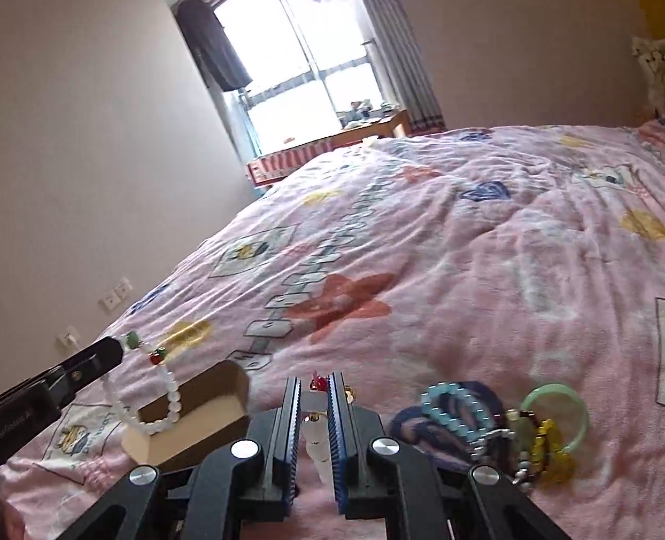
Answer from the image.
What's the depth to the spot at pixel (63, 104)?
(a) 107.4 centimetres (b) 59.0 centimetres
(a)
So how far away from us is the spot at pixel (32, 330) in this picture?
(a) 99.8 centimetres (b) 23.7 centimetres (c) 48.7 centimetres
(a)
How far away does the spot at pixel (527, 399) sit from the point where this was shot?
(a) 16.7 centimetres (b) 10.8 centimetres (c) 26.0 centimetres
(c)
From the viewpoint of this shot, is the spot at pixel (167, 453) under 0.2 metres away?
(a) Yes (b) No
(b)
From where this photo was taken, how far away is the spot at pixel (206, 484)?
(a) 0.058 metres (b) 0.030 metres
(a)
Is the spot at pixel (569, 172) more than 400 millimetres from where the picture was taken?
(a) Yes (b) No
(a)
